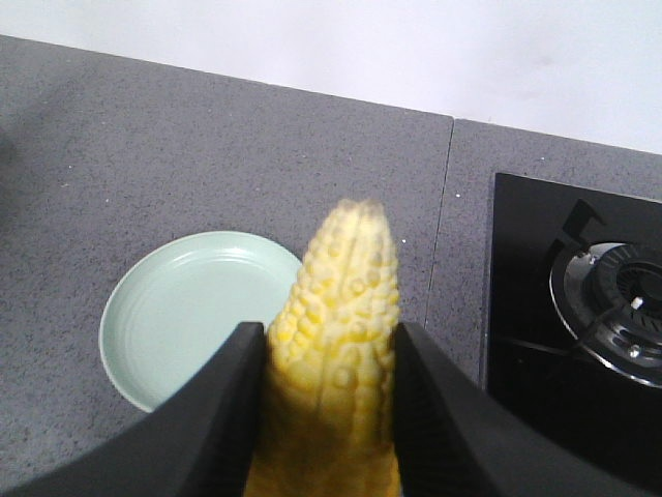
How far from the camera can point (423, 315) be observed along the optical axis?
0.51m

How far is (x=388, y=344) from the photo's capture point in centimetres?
10.6

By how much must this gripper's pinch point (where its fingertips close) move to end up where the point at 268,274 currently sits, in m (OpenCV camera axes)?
(-0.064, 0.014, 0.404)

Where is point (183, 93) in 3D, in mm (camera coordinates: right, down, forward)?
(-211, -199, 739)

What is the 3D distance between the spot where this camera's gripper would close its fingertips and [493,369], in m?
0.40

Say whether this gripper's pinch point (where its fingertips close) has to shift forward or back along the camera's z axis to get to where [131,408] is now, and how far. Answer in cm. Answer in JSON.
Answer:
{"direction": "forward", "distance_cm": 32.0}

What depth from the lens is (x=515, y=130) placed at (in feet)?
2.35

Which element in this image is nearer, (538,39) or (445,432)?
(445,432)

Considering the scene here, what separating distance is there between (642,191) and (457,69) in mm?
279

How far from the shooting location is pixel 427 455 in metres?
0.07

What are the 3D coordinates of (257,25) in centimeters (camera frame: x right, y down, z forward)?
(-10.0, -28.1, 70.0)

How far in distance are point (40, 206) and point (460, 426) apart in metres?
0.62

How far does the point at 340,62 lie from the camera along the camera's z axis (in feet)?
2.33

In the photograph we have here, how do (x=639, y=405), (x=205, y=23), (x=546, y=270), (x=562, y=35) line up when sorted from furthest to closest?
(x=205, y=23) > (x=562, y=35) > (x=546, y=270) > (x=639, y=405)

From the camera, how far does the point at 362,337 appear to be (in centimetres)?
10.4

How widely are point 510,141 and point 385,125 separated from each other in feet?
0.56

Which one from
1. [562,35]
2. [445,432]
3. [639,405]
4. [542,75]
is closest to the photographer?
[445,432]

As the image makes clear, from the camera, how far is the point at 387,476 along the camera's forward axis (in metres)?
0.10

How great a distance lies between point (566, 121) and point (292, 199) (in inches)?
15.38

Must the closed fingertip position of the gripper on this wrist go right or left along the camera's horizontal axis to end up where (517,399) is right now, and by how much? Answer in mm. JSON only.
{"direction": "right", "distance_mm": 166}

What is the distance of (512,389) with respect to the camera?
18.24 inches

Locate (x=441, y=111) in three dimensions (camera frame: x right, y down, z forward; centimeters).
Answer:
(15.8, -17.2, 73.1)

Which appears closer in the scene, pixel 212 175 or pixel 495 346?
pixel 495 346

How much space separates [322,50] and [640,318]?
0.50 m

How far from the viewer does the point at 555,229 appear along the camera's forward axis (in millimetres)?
595

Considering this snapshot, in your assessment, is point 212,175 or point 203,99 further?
point 203,99

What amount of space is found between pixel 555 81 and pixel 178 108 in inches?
19.82
